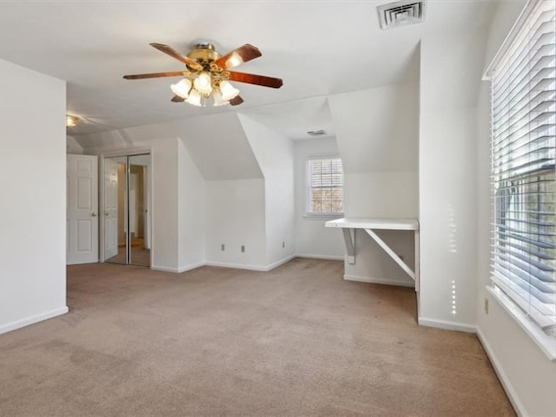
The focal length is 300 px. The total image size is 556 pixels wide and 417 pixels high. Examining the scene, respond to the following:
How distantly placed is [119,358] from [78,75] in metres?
2.63

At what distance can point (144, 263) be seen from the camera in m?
5.41

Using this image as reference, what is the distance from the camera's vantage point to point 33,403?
5.43 feet

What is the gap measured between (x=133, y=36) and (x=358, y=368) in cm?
289

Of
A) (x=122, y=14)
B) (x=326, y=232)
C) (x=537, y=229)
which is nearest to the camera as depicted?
(x=537, y=229)

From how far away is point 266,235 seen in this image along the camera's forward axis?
5.00 meters

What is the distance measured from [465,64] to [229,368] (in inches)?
115

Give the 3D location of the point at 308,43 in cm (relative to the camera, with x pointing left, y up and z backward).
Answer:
(-24, 132, -245)

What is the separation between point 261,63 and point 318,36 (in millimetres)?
623

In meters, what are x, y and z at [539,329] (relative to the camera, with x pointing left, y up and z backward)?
(-1.22, -0.57, -1.46)

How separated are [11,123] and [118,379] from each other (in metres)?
2.39

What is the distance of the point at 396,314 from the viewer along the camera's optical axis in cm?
305

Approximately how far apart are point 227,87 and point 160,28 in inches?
24.6

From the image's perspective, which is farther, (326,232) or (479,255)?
(326,232)

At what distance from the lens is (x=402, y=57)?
2726mm

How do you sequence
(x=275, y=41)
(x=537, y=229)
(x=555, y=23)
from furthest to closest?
(x=275, y=41) > (x=537, y=229) > (x=555, y=23)

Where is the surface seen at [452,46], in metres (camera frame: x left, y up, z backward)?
(-1.38, 1.28, -2.46)

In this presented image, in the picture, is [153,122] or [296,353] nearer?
[296,353]

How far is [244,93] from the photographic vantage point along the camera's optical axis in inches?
138

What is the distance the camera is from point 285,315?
3.02 metres

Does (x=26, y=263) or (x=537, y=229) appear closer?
(x=537, y=229)

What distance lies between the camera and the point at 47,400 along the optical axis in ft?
5.52

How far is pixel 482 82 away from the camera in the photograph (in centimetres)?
245
